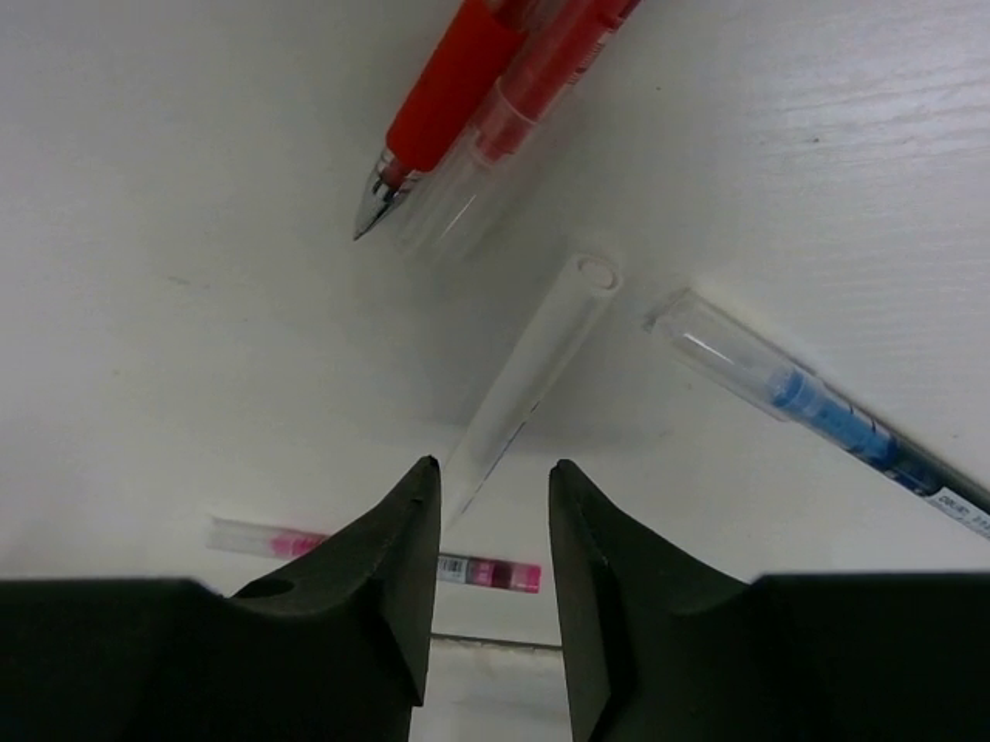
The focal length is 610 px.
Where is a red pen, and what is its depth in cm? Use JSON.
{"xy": [483, 39], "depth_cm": 9.3}
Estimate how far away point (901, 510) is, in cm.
17.2
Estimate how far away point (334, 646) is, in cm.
5.3
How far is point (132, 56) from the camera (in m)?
0.112
